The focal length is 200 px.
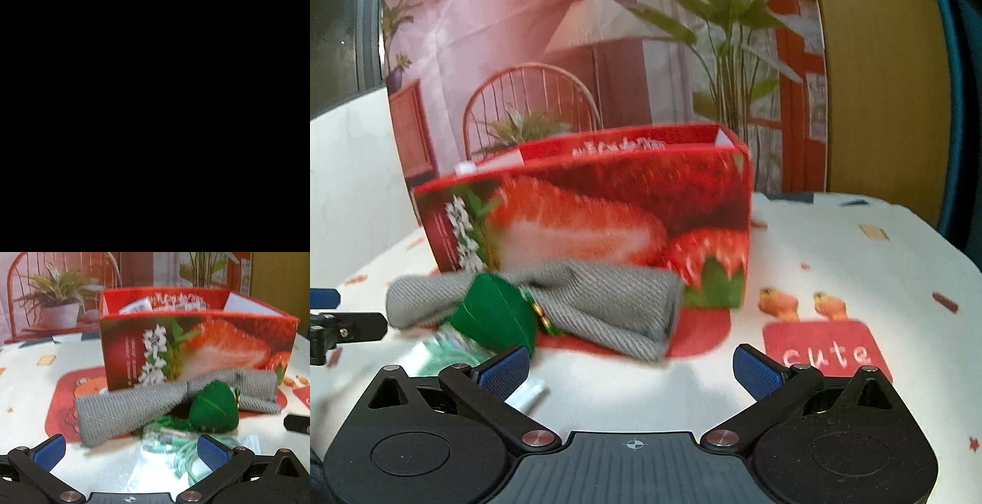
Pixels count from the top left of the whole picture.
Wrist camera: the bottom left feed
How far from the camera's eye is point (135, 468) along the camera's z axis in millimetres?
194

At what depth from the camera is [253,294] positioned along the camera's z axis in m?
0.719

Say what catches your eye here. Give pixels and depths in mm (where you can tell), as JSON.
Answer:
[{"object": "grey knit cloth", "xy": [134, 410], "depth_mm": 214}, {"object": "bench", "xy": [6, 394], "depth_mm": 290}, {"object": "clear packet", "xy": [170, 449]}, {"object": "red box", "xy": [197, 351], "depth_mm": 250}]

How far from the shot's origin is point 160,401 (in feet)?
0.744

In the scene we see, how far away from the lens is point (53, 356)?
0.416 meters

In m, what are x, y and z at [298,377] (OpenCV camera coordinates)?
(0.314, -0.005, 0.358)

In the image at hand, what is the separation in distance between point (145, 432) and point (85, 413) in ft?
0.242

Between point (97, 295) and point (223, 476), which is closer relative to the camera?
point (223, 476)

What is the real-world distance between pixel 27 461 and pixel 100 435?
0.134 meters

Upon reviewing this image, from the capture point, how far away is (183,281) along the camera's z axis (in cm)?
66.7

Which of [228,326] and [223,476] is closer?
[223,476]

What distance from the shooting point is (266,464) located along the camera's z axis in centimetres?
8.1

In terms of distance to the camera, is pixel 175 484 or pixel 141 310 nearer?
pixel 175 484

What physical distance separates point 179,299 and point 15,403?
395 mm

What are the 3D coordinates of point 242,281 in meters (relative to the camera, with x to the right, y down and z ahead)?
(0.360, -0.382, 0.687)

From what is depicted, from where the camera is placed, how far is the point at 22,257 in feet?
1.636

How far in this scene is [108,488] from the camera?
172 millimetres

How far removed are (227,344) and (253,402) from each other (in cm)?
8.6
